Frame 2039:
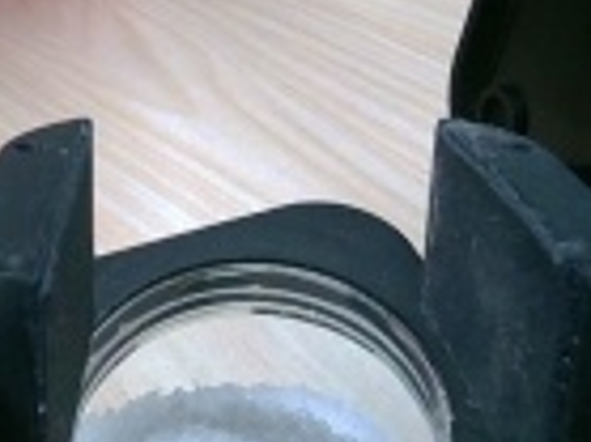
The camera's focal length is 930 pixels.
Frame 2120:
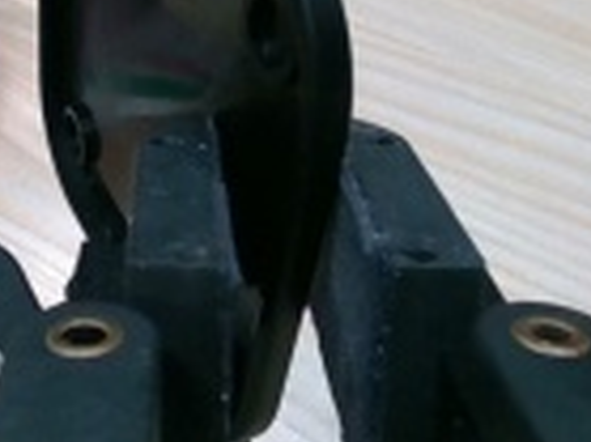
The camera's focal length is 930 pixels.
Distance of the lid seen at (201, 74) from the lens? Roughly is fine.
87 mm.
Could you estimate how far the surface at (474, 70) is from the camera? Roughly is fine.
330 mm.
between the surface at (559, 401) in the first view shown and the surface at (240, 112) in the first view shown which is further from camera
The surface at (240, 112) in the first view shown.
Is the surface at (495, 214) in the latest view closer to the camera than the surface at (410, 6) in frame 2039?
Yes.
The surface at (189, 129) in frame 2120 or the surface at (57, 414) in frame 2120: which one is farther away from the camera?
The surface at (189, 129) in frame 2120.
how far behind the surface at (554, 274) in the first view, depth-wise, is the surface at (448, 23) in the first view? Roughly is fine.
274 mm.
